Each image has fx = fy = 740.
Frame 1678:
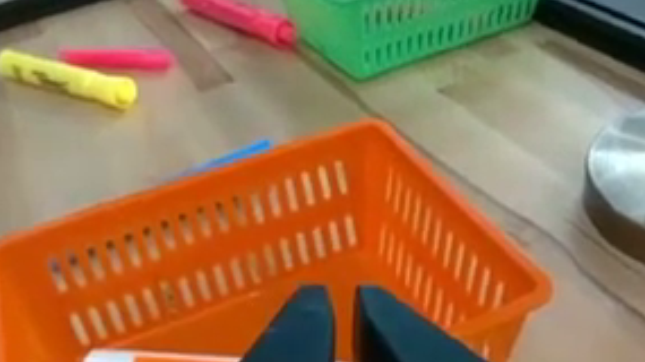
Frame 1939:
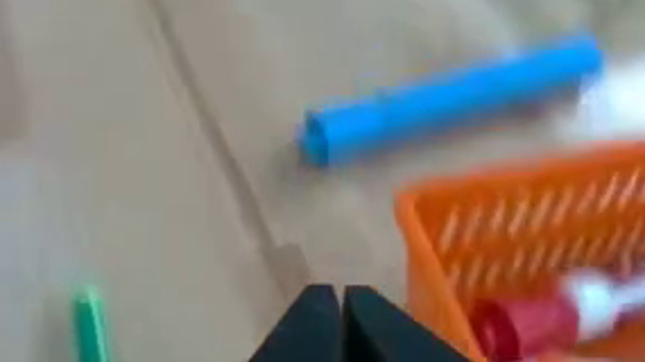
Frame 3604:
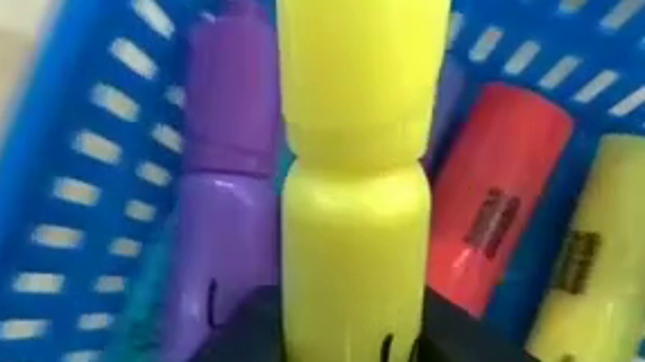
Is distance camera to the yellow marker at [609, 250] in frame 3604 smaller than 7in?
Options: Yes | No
Yes
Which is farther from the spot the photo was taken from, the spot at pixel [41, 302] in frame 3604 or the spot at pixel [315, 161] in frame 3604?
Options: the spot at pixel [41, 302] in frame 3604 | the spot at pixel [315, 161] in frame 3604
the spot at pixel [41, 302] in frame 3604
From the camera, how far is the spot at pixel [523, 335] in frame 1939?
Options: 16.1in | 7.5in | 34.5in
7.5in
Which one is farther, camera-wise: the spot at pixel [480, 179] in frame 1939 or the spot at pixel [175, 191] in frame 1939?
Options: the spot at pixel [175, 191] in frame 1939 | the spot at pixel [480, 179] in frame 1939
the spot at pixel [175, 191] in frame 1939
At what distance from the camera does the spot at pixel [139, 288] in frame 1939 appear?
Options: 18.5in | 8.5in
8.5in
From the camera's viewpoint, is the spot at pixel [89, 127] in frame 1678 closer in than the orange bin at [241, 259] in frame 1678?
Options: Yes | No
No
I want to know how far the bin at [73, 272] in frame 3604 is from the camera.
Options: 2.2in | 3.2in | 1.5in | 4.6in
4.6in
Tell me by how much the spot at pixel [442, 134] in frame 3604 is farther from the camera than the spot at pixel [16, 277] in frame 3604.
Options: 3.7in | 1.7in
1.7in
